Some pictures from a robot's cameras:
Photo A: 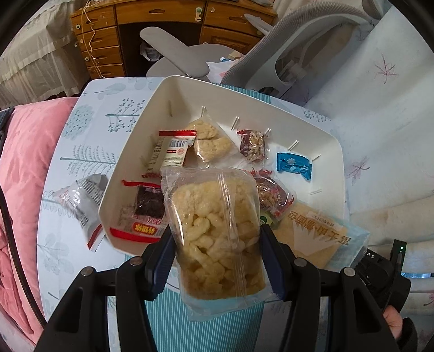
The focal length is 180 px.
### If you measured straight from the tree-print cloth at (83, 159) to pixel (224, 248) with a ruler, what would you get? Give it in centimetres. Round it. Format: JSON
{"result_cm": 30}

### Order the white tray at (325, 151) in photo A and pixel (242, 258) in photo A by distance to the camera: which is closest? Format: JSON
{"result": "pixel (242, 258) in photo A"}

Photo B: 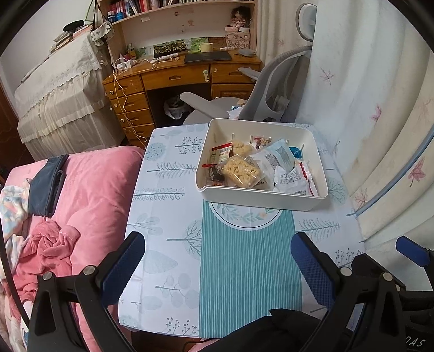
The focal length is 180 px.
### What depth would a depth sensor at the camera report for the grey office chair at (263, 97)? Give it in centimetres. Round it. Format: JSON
{"result_cm": 59}

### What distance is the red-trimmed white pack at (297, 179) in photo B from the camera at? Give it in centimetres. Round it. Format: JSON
{"result_cm": 36}

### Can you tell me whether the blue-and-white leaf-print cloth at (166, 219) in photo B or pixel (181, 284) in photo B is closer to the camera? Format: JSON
{"result": "pixel (181, 284) in photo B"}

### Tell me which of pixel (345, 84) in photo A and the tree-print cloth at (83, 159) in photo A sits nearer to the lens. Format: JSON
{"result": "tree-print cloth at (83, 159) in photo A"}

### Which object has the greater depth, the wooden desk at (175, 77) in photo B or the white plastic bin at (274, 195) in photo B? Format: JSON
{"result": "wooden desk"}

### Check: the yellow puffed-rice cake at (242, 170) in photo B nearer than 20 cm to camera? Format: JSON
{"result": false}

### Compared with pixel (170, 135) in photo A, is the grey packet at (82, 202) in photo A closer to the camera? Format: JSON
{"result": true}

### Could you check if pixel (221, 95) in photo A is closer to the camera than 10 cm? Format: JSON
{"result": false}

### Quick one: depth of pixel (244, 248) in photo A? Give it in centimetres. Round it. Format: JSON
{"result_cm": 10}

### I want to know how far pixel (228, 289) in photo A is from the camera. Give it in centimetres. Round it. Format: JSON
{"result_cm": 9}

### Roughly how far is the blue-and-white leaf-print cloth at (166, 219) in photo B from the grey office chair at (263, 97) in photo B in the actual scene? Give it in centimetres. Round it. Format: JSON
{"result_cm": 53}

